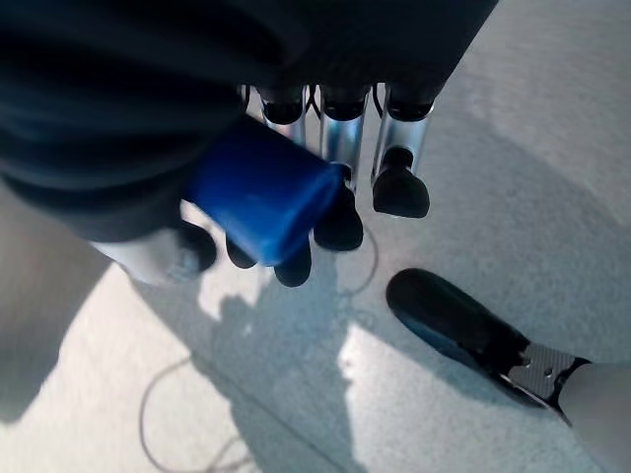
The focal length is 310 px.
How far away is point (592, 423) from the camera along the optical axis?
0.756 ft

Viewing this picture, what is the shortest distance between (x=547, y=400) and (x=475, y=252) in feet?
0.575

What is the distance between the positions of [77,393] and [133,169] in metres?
0.483

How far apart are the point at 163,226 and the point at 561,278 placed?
1.523 feet

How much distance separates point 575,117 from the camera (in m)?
0.398

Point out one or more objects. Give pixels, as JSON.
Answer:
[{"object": "blue handle", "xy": [258, 187]}]

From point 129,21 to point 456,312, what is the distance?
0.387 meters

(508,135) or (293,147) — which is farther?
(508,135)

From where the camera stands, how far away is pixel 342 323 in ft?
1.324

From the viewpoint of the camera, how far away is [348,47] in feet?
0.228

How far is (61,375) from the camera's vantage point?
1.370 feet

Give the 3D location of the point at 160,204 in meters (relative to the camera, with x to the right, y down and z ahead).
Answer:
(-0.034, -0.011, 0.076)

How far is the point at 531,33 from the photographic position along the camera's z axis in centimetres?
41.6

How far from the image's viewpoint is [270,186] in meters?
0.089

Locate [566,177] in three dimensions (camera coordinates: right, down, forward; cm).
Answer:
(33.5, -9.3, 39.3)

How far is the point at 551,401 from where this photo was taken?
0.930ft

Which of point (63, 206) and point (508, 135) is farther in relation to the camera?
point (508, 135)

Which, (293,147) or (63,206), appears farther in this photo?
(293,147)
